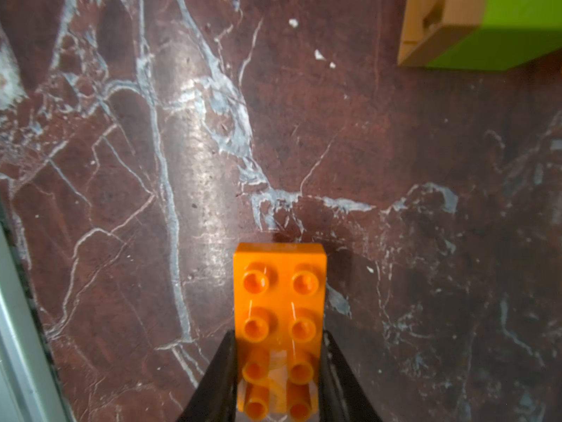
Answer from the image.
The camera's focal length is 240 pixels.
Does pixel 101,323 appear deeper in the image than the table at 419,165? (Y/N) Y
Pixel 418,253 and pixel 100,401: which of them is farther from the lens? pixel 100,401
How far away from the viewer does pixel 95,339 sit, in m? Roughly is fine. 0.16
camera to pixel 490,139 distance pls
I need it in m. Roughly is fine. 0.12
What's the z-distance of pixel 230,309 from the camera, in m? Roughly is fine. 0.15
